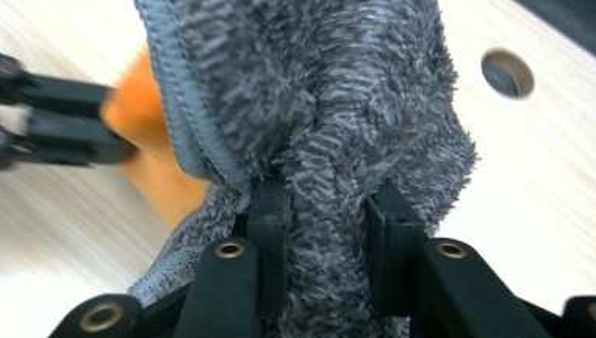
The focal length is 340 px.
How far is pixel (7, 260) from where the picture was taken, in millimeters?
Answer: 179 mm
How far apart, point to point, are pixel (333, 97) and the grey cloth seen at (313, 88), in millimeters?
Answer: 6 mm
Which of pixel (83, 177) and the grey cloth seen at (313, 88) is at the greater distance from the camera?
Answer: Pixel (83, 177)
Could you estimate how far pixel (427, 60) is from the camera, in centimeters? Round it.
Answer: 9 cm
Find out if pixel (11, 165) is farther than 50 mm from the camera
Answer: Yes
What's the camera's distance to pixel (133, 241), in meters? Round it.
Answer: 0.19 m
